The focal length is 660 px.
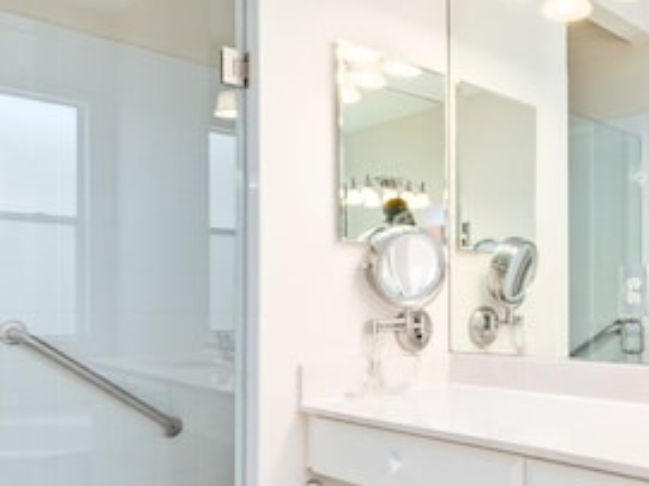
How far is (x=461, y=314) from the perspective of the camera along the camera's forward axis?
2.08 meters

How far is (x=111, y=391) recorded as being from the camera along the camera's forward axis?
2.03 meters

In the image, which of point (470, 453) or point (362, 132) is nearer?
point (470, 453)

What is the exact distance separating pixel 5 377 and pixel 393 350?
969 mm

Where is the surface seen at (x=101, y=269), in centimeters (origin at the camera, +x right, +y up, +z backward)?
(-56, -8, -200)

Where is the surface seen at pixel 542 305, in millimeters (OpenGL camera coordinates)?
(663, -189, -1922)

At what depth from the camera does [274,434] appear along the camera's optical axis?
68.3 inches

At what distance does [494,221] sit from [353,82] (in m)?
0.60

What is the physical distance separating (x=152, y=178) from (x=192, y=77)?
0.31m

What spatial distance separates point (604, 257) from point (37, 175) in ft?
4.98

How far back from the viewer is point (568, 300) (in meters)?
1.86

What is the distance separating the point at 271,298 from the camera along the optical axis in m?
1.75

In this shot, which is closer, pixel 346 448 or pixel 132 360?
pixel 346 448

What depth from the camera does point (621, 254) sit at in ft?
5.70

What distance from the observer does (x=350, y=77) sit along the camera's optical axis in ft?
6.24

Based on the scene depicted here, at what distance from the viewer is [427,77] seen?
6.82 feet

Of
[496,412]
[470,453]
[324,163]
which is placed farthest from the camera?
[324,163]

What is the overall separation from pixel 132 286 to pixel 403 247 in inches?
29.2

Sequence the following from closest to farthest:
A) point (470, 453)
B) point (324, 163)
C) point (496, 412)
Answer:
point (470, 453)
point (496, 412)
point (324, 163)

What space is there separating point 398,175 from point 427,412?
2.45 feet

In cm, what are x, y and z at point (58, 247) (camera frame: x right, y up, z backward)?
(-65, -2, -196)

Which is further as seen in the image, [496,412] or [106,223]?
[106,223]

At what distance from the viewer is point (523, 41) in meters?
2.04
